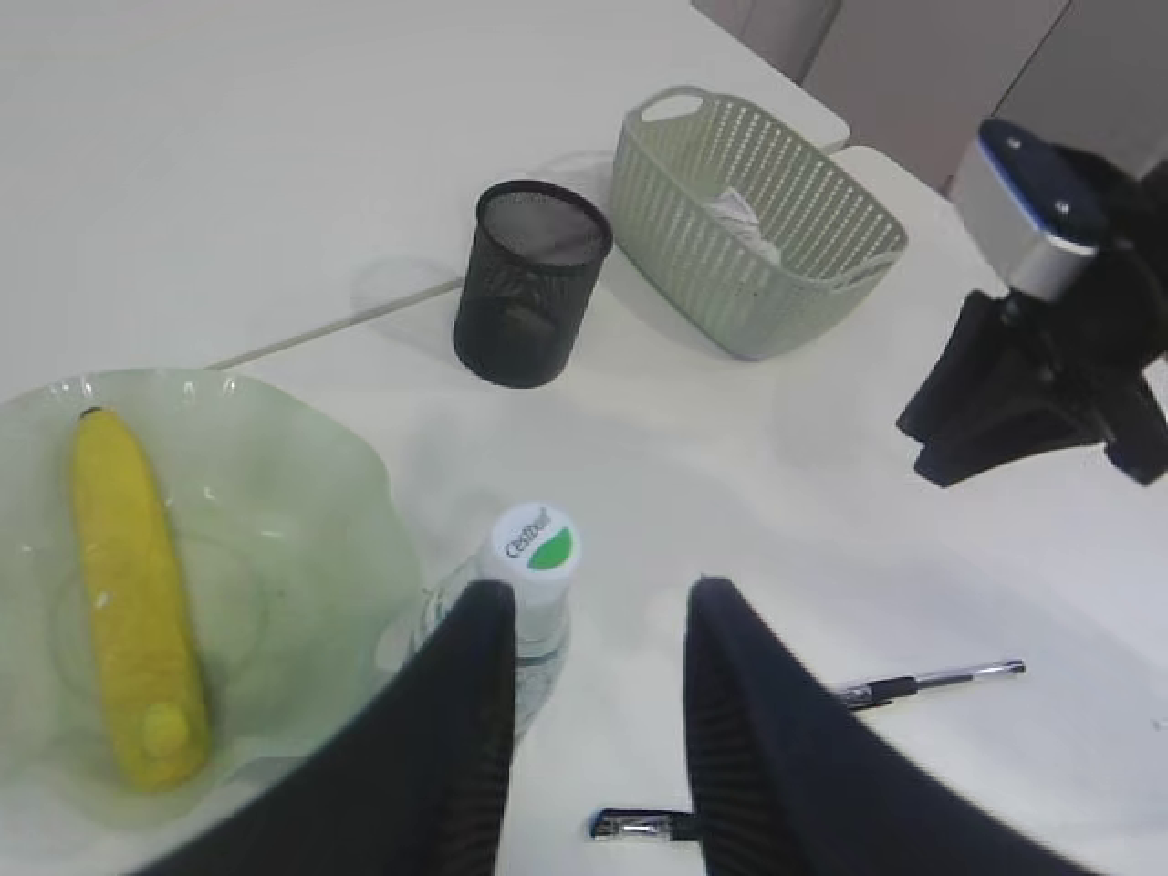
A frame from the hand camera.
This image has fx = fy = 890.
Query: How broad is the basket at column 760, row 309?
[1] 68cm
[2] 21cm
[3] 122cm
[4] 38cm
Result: 2
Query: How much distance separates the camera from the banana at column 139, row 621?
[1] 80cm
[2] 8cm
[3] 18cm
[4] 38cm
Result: 4
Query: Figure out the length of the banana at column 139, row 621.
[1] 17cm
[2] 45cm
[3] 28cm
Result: 1
